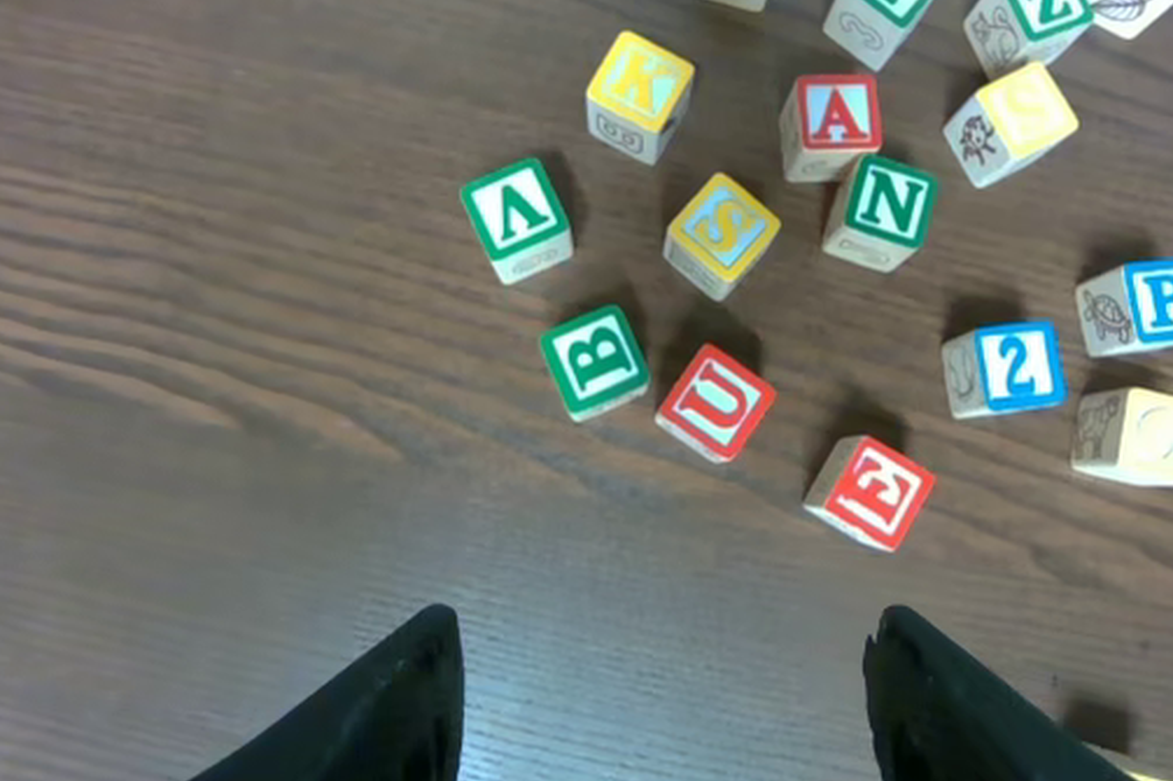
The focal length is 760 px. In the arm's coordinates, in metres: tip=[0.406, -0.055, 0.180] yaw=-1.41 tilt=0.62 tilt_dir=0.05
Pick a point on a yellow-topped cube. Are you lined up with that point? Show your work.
Yellow-topped cube: at (644, 78)
Going straight down, the gripper lands at: (614, 554)
Offset right in the image: about 0.007 m
Offset up in the image: about 0.168 m
Image right, in the arm's axes = (cos(yaw), sin(yaw)) = (cos(-1.41), sin(-1.41)) = (0.160, -0.987)
Image up, in the arm's axes = (-sin(yaw), cos(yaw)) = (0.987, 0.160)
Move = offset right * image right + offset up * image up = 0.007 * (0.160, -0.987) + 0.168 * (0.987, 0.160) = (0.167, 0.020) m
New position = tip + move = (0.406, -0.055) + (0.167, 0.020) = (0.573, -0.035) m
Distance to move = sqrt(0.167^2 + 0.020^2) = 0.168 m
Lined up (within 0.02 m)? 0.168 >= 0.02, so no
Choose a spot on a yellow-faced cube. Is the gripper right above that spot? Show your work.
Yellow-faced cube: at (724, 229)
Going straight down, the gripper lands at: (614, 554)
Offset right in the image: about 0.036 m
Offset up in the image: about 0.113 m
Image right, in the arm's axes = (cos(yaw), sin(yaw)) = (cos(-1.41), sin(-1.41)) = (0.160, -0.987)
Image up, in the arm's axes = (-sin(yaw), cos(yaw)) = (0.987, 0.160)
Move = offset right * image right + offset up * image up = 0.036 * (0.160, -0.987) + 0.113 * (0.987, 0.160) = (0.117, -0.017) m
New position = tip + move = (0.406, -0.055) + (0.117, -0.017) = (0.523, -0.072) m
Distance to move = sqrt(0.117^2 + (-0.017)^2) = 0.118 m
Lined up (within 0.02 m)? 0.118 >= 0.02, so no
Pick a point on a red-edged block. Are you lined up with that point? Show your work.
Red-edged block: at (717, 404)
Going straight down, the gripper lands at: (614, 554)
Offset right in the image: about 0.033 m
Offset up in the image: about 0.051 m
Image right, in the arm's axes = (cos(yaw), sin(yaw)) = (cos(-1.41), sin(-1.41)) = (0.160, -0.987)
Image up, in the arm's axes = (-sin(yaw), cos(yaw)) = (0.987, 0.160)
Move = offset right * image right + offset up * image up = 0.033 * (0.160, -0.987) + 0.051 * (0.987, 0.160) = (0.056, -0.024) m
New position = tip + move = (0.406, -0.055) + (0.056, -0.024) = (0.462, -0.079) m
Distance to move = sqrt(0.056^2 + (-0.024)^2) = 0.061 m
Lined up (within 0.02 m)? 0.061 >= 0.02, so no
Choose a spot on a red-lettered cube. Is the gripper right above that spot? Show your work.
Red-lettered cube: at (873, 486)
Going straight down, the gripper lands at: (614, 554)
Offset right in the image: about 0.086 m
Offset up in the image: about 0.025 m
Image right, in the arm's axes = (cos(yaw), sin(yaw)) = (cos(-1.41), sin(-1.41)) = (0.160, -0.987)
Image up, in the arm's axes = (-sin(yaw), cos(yaw)) = (0.987, 0.160)
Move = offset right * image right + offset up * image up = 0.086 * (0.160, -0.987) + 0.025 * (0.987, 0.160) = (0.038, -0.081) m
New position = tip + move = (0.406, -0.055) + (0.038, -0.081) = (0.444, -0.136) m
Distance to move = sqrt(0.038^2 + (-0.081)^2) = 0.089 m
Lined up (within 0.02 m)? 0.089 >= 0.02, so no
